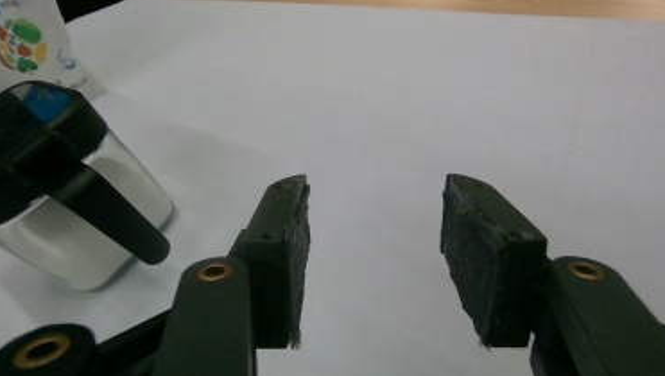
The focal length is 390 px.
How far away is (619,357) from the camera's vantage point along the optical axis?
4.9 cm

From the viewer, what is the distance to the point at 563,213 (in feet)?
0.592

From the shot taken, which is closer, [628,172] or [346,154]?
[628,172]

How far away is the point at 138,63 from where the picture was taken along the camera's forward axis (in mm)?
409

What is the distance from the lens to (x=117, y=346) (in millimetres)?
63

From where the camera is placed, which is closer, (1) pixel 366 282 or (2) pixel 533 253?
(2) pixel 533 253

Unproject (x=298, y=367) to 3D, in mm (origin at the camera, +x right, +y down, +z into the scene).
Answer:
(-14, 76, 166)

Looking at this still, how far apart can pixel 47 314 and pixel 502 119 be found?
28.3cm

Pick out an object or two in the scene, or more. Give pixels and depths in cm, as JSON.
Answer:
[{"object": "jar", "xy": [54, 194], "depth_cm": 16.2}]

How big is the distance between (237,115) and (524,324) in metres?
0.266

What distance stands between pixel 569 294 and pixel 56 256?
0.221m

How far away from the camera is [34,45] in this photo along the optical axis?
33.4 cm

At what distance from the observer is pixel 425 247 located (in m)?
0.188

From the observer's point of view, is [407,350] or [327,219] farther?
[327,219]

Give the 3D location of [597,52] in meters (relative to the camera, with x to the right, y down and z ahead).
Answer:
(0.174, -0.089, 0.247)

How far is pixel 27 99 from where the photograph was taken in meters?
0.194

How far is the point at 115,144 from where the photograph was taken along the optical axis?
205 mm

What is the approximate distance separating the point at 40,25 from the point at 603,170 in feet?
1.380
